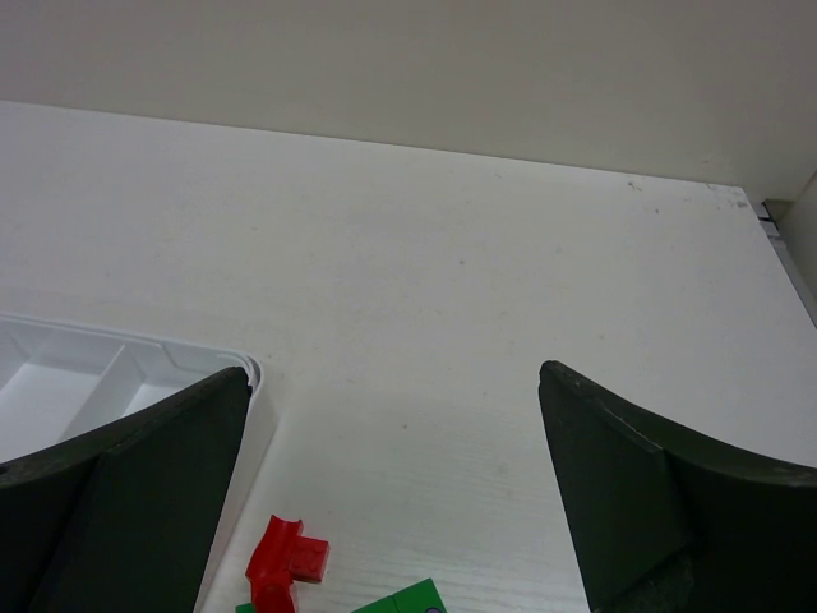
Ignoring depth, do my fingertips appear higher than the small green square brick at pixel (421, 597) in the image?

yes

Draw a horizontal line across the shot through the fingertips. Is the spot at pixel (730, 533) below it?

yes

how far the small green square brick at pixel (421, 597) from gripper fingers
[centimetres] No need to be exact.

13 cm

